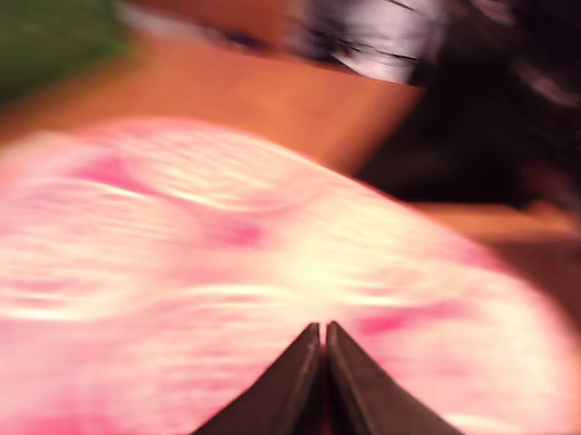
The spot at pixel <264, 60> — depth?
45.3 centimetres

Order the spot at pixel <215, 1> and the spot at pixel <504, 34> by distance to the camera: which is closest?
the spot at pixel <504, 34>

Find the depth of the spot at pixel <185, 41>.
47.8 centimetres

